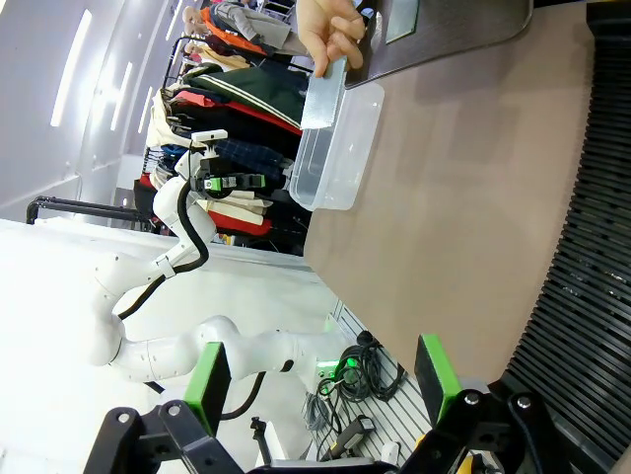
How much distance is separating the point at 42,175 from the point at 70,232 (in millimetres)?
1225

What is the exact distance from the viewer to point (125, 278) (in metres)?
0.762

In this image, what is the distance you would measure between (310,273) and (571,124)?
5.909 feet

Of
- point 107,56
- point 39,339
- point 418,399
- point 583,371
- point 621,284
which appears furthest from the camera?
point 107,56

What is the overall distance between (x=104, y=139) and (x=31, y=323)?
3.242m

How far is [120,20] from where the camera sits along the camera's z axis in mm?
3016

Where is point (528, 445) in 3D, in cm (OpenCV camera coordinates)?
(5.6, 5.3, 7.1)

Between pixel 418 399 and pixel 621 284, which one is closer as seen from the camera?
pixel 621 284

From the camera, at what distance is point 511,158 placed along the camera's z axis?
41.1cm

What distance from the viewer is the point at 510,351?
36.8cm

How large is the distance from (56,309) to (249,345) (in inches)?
57.43

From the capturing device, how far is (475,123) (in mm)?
479

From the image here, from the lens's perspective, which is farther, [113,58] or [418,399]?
[113,58]

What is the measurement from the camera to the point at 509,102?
1.372 feet

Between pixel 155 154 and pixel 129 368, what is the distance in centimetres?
142.8

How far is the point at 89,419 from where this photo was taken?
1.787 m

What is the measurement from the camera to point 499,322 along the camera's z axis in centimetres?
39.4

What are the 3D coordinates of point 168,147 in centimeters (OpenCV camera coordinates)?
(-81.4, -52.9, 178.1)

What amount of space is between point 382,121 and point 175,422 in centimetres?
74.8

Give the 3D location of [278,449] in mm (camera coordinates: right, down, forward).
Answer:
(-134, 715, 1095)

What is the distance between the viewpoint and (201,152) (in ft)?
2.406

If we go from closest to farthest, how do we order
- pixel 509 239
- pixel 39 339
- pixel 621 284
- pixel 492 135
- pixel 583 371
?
pixel 621 284 → pixel 583 371 → pixel 509 239 → pixel 492 135 → pixel 39 339
